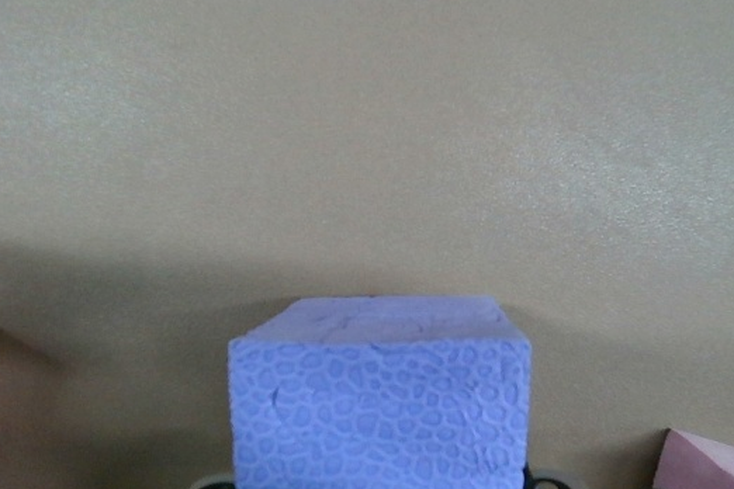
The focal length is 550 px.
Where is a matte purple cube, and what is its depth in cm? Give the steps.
Location: (385, 399)
Opposite edges: (231, 410), (528, 403)
Apparent size = √((528 - 231)² + (410 - 403)²) = 297 px
True size ≈ 5.9 cm
Depth = focal length · true size / apparent size = 550 · 5.9 / 297 = 10.9 cm
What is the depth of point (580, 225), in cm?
18.4
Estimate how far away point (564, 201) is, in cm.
18.4
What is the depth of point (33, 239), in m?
0.176
